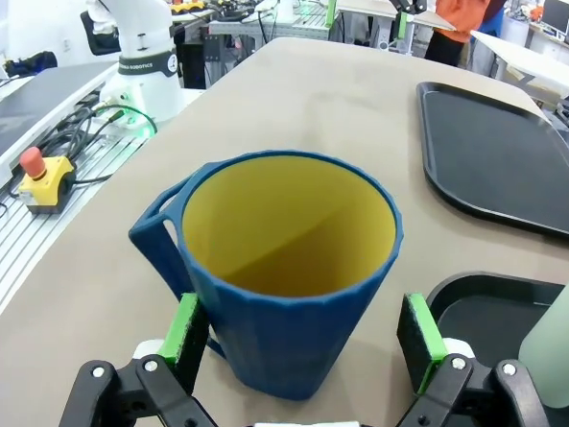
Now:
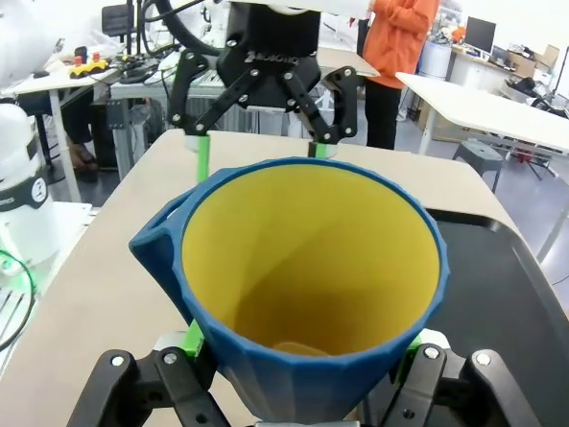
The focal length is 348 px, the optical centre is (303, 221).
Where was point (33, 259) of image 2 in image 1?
[156, 118]
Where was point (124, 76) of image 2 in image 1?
[221, 15]
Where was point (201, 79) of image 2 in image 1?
[294, 21]
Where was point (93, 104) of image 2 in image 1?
[185, 43]
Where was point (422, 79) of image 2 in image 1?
[497, 39]
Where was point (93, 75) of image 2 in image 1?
[192, 12]
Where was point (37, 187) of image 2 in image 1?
[172, 60]
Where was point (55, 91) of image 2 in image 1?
hidden
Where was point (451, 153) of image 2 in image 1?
hidden
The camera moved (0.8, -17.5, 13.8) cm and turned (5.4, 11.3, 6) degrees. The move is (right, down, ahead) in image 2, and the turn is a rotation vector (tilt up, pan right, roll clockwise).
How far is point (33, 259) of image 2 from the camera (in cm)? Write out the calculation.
In image 1: (156, 118)
Lens distortion: too large to triangulate
Estimated depth ~ 44.3 cm
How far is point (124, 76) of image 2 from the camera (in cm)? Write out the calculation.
In image 1: (221, 15)
Lens distortion: too large to triangulate
Estimated depth ~ 137.0 cm
